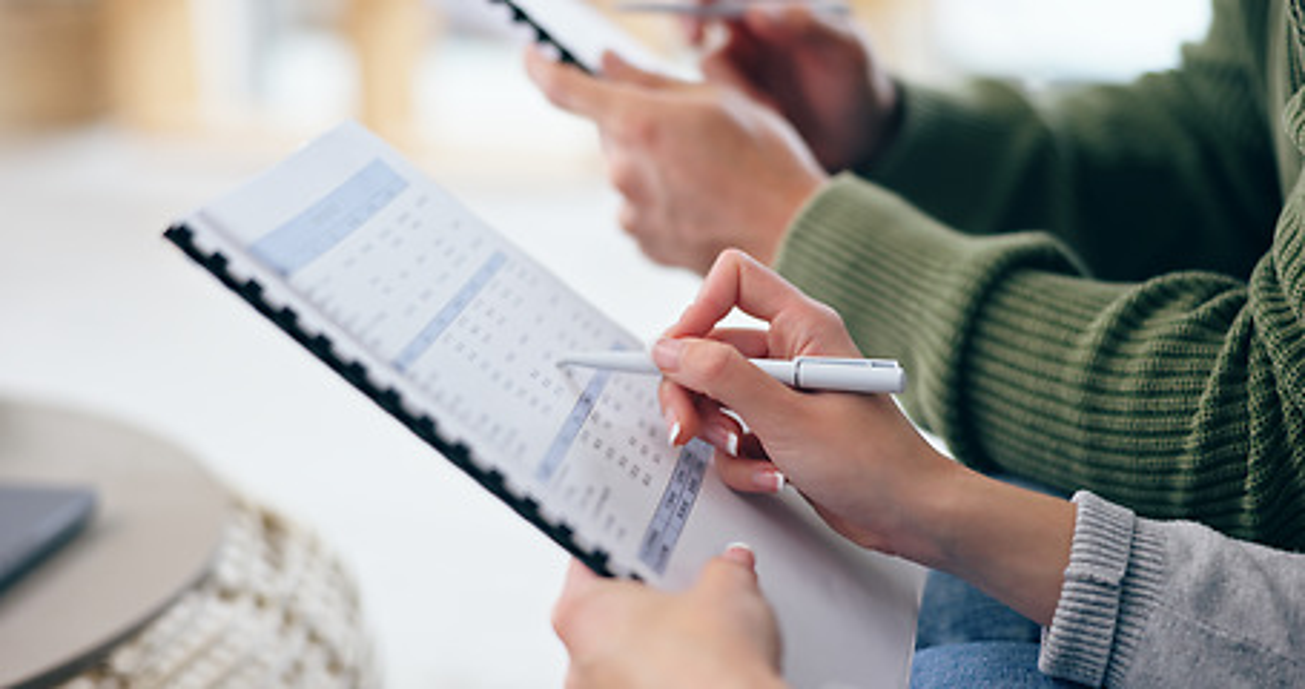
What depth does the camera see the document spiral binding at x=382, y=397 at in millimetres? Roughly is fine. 745
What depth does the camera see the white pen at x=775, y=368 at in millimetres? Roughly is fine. 786
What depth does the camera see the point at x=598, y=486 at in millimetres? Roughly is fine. 781
